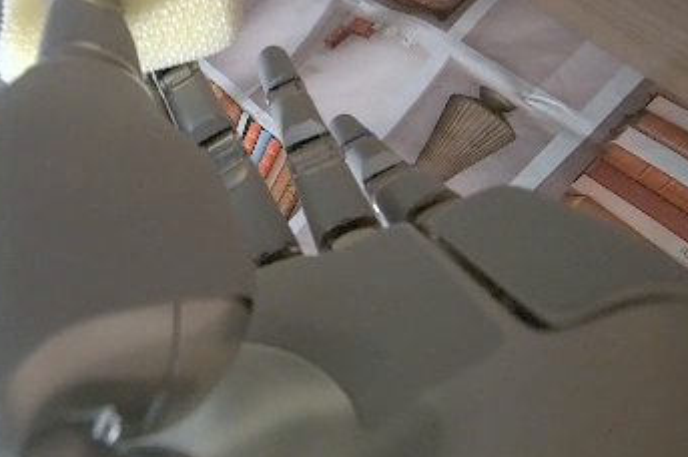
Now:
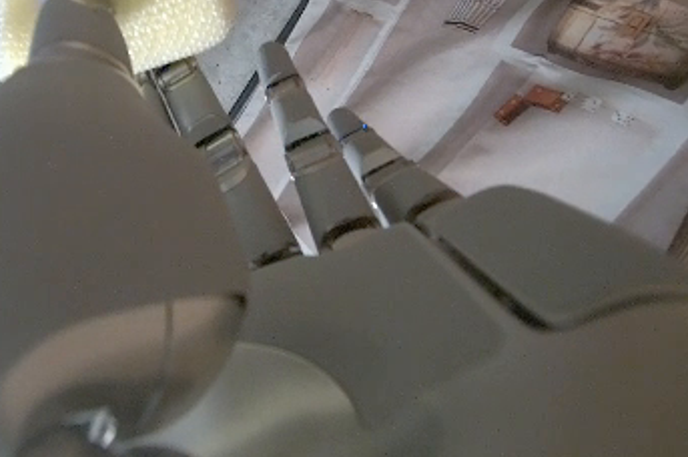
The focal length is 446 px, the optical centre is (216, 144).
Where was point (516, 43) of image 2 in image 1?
out of view
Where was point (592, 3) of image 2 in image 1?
out of view
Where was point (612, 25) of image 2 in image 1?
out of view
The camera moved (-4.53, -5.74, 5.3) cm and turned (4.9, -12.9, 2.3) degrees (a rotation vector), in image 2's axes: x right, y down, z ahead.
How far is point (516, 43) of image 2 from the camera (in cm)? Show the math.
In image 1: out of view, so can't triangulate
Depth by eye: about 53.7 cm
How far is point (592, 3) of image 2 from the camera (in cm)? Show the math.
In image 1: out of view, so can't triangulate
Depth by eye: about 48.5 cm
